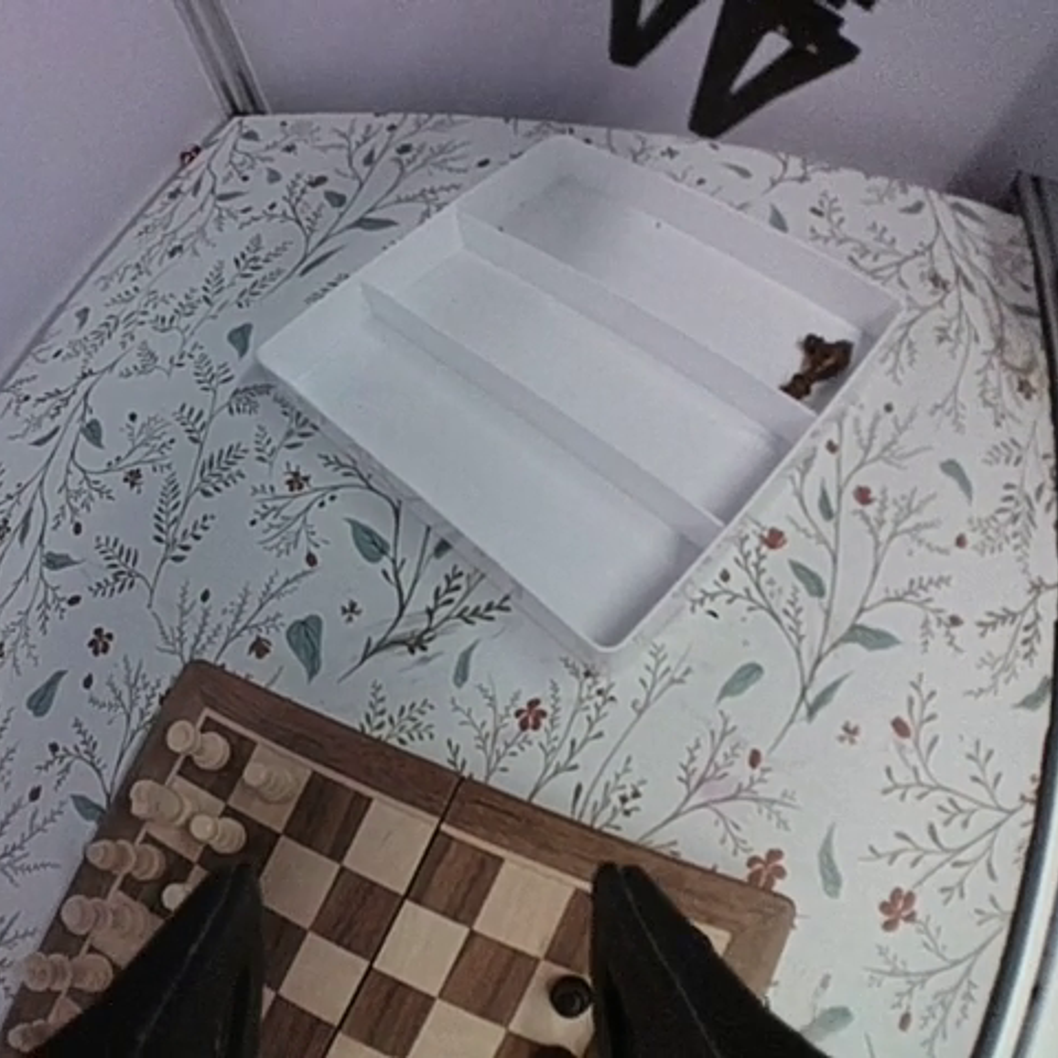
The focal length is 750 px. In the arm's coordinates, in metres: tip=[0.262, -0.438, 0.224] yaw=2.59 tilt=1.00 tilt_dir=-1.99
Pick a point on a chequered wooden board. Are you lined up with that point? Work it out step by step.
Chequered wooden board: pixel (426, 909)
Spot straight below the gripper: (531, 912)
Gap right in the picture ≈ -0.040 m
Gap up in the picture ≈ 0.002 m
Picture right, in the arm's axes = (cos(yaw), sin(yaw)) = (cos(2.59), sin(2.59)) = (-0.852, 0.524)
Picture up, in the arm's axes = (-sin(yaw), cos(yaw)) = (-0.524, -0.852)
Move = gap right × picture right + gap up × picture up = -0.040 × (-0.852, 0.524) + 0.002 × (-0.524, -0.852) = (0.033, -0.023) m
New position = tip + move = (0.262, -0.438) + (0.033, -0.023) = (0.295, -0.461) m
Length of the move = √(0.033² + (-0.023)²) = 0.040 m
Lined up (within 0.02 m)? 0.040 ≥ 0.02, so no
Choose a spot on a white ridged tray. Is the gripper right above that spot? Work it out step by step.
White ridged tray: pixel (565, 358)
Spot straight below the gripper: (531, 912)
Gap right in the picture ≈ 0.034 m
Gap up in the picture ≈ 0.284 m
Picture right, in the arm's axes = (cos(yaw), sin(yaw)) = (cos(2.59), sin(2.59)) = (-0.852, 0.524)
Picture up, in the arm's axes = (-sin(yaw), cos(yaw)) = (-0.524, -0.852)
Move = gap right × picture right + gap up × picture up = 0.034 × (-0.852, 0.524) + 0.284 × (-0.524, -0.852) = (-0.178, -0.224) m
New position = tip + move = (0.262, -0.438) + (-0.178, -0.224) = (0.084, -0.662) m
Length of the move = √((-0.178)² + (-0.224)²) = 0.286 m
Lined up (within 0.02 m)? 0.286 ≥ 0.02, so no
